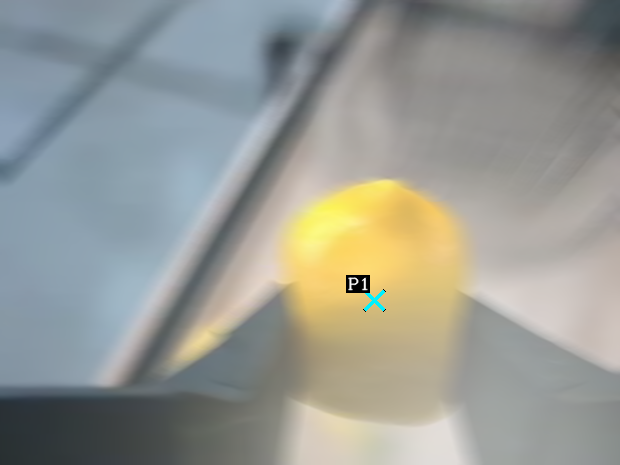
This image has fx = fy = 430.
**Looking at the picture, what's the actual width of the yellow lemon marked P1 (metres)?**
0.035 m

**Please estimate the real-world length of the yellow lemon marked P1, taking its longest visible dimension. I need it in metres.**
0.053 m

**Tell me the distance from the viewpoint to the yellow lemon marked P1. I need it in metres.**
0.082 m

